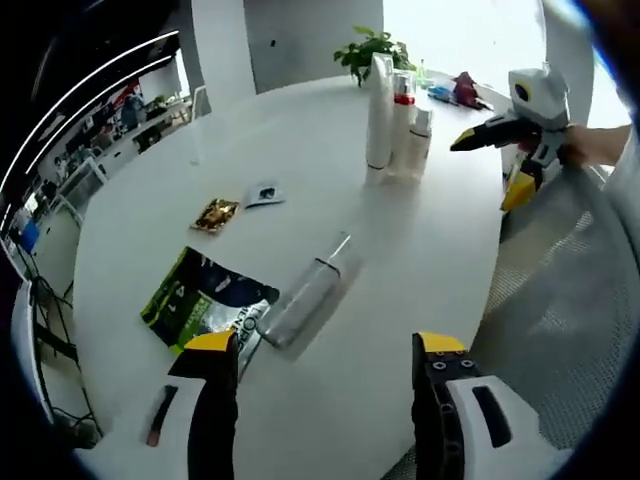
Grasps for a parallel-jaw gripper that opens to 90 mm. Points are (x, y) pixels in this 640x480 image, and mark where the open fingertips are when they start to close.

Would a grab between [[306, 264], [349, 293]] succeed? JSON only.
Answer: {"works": true}

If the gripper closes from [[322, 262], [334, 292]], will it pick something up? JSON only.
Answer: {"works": false, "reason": "too_narrow"}

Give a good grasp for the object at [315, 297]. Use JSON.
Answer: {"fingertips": [[296, 276], [338, 304]]}

